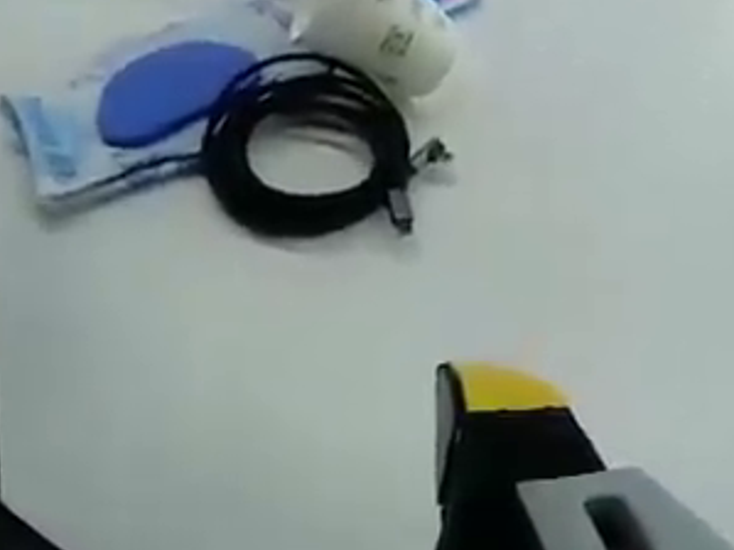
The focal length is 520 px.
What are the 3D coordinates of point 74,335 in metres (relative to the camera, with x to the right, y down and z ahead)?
(-0.130, 0.033, 0.211)

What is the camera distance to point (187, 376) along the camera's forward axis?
207 mm

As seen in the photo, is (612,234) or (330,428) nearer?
(330,428)

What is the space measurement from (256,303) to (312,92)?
126 mm

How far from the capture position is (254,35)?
0.315 m

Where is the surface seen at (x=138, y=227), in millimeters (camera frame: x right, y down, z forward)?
(-115, -22, 245)

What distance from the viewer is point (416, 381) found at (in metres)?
0.213

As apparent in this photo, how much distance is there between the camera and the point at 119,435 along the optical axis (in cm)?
19.0

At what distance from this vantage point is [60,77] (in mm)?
308

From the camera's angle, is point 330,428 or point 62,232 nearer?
point 330,428

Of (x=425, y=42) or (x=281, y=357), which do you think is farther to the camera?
(x=425, y=42)

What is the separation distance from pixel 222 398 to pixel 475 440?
136mm

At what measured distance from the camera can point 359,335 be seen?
0.730ft

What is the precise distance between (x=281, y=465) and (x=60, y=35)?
0.376 m

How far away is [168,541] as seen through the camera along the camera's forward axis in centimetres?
17.0

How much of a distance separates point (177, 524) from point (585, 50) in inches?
15.04

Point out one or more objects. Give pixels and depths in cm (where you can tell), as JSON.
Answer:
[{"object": "tabletop", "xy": [695, 141]}, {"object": "coiled black cable", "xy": [315, 146]}, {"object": "flat blue-and-clear plastic packet", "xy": [133, 104]}, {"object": "pale paper cup", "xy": [381, 13], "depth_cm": 24.2}]

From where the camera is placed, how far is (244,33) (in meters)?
0.315
